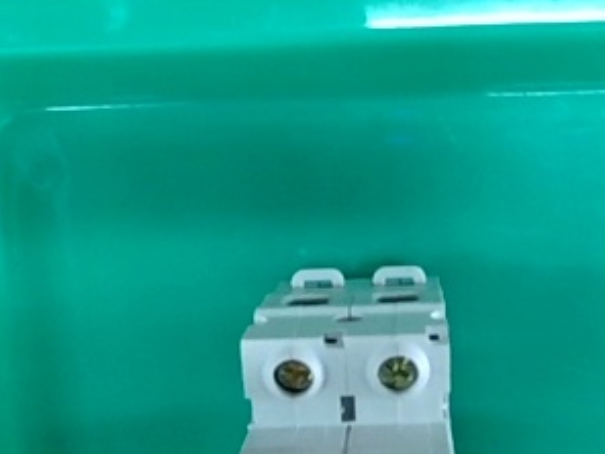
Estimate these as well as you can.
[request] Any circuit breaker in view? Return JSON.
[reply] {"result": true}
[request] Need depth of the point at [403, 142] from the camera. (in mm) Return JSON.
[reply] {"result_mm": 179}
